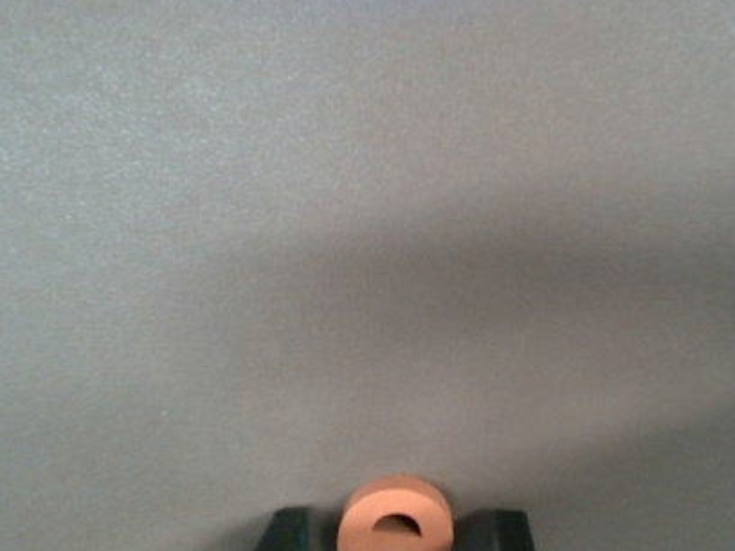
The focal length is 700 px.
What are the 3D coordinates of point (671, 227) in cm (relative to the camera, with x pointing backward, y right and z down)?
(-14.6, 6.6, -1.1)

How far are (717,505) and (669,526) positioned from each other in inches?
0.49

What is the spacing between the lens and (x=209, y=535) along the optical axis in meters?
0.159

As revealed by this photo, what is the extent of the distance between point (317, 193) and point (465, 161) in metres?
0.032

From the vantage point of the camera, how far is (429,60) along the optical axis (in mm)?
146

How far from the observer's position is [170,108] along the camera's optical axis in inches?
5.92

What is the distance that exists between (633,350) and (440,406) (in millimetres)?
45

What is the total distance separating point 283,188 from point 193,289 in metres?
0.029

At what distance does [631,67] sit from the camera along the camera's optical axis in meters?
0.143

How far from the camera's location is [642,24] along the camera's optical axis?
142 millimetres

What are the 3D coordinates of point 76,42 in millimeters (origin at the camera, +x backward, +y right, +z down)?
(-150, -59, -47)

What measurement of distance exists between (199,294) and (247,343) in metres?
0.015

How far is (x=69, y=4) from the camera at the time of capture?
15.0 centimetres

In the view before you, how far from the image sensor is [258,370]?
15.4 centimetres

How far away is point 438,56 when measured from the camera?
0.478 ft

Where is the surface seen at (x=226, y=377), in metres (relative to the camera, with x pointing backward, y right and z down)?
(-0.155, -0.030, 0.022)

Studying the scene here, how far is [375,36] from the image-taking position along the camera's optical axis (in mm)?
146

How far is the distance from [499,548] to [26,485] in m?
0.104
